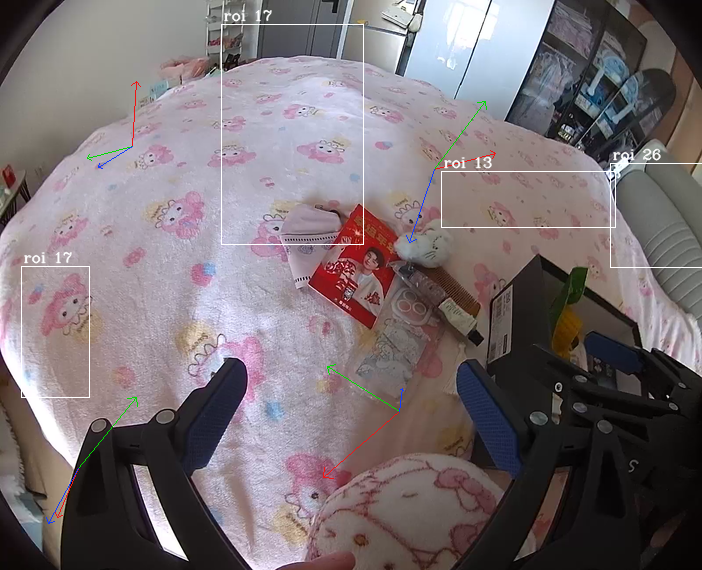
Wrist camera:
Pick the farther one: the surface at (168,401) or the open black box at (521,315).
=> The open black box at (521,315).
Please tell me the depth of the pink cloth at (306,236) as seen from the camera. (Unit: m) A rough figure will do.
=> 0.30 metres.
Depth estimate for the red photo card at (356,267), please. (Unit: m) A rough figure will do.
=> 0.29 metres.
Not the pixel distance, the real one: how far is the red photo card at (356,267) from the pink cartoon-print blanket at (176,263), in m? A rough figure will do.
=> 0.20 metres.
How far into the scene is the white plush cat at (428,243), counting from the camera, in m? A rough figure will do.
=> 0.32 metres.
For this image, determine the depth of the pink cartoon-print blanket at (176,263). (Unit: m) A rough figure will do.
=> 0.25 metres.
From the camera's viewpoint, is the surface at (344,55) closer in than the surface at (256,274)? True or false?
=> False.
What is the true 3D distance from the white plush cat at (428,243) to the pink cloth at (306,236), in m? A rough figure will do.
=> 0.15 metres.
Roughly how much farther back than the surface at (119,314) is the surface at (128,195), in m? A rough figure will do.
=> 0.08 metres.
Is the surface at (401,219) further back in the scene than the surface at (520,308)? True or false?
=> True.
